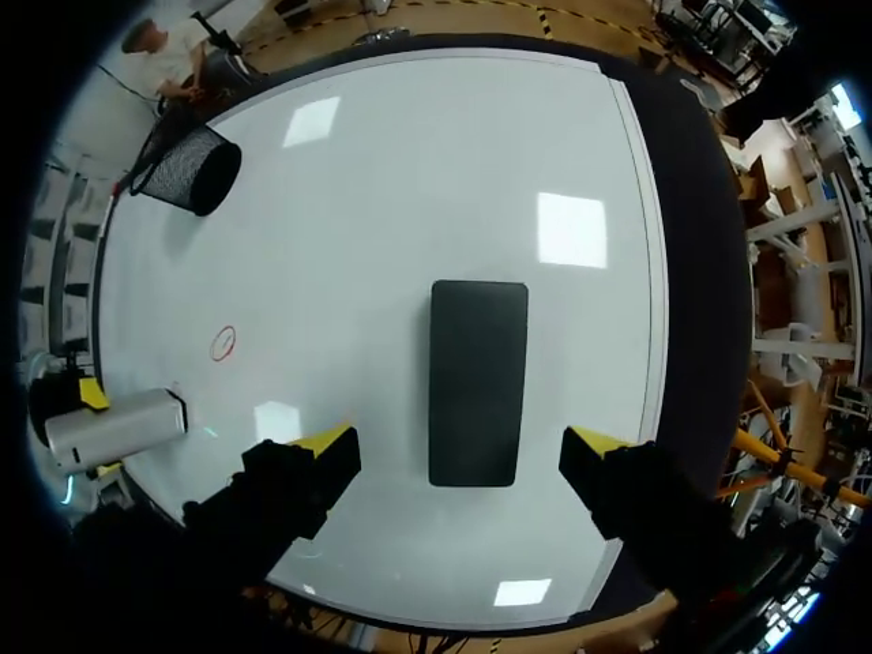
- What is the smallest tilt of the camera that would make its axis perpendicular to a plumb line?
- ~83°
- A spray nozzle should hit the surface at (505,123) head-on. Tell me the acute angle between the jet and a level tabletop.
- ~90°
